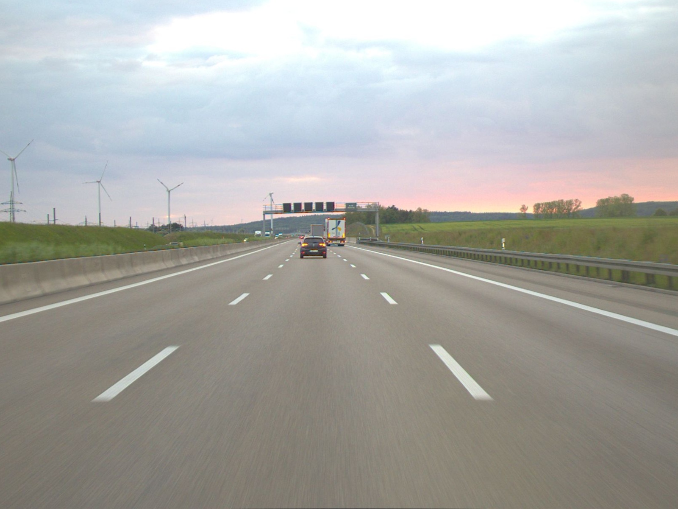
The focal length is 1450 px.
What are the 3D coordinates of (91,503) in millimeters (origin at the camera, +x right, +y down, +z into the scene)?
(-1393, 1388, 8184)

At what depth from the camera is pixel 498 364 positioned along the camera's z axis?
16.9 metres

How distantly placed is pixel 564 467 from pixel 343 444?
1.79m

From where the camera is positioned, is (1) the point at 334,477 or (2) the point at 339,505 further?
(1) the point at 334,477

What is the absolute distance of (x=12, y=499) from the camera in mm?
8338

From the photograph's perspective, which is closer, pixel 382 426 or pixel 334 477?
pixel 334 477

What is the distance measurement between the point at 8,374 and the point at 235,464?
6444mm

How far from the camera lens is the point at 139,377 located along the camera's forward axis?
1526 cm

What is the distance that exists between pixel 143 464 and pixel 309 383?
516 centimetres

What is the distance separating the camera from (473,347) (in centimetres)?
1923

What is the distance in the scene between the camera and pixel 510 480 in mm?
9069

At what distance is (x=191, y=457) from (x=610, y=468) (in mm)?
2820

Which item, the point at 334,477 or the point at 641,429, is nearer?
the point at 334,477

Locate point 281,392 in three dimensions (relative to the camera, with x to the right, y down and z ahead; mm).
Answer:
(-547, 1312, 13860)

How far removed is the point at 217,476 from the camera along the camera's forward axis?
9.17 m

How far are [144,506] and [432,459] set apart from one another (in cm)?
246

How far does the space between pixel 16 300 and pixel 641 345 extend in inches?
599

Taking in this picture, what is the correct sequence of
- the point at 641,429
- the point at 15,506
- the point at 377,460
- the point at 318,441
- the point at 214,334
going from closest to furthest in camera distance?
the point at 15,506 → the point at 377,460 → the point at 318,441 → the point at 641,429 → the point at 214,334

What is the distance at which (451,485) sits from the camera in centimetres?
891

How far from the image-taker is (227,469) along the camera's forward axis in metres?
9.37

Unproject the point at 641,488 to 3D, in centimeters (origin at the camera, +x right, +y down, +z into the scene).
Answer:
(183, 141, 880)

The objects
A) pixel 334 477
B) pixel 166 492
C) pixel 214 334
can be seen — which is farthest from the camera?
pixel 214 334

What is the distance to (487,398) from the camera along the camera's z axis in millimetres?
13471
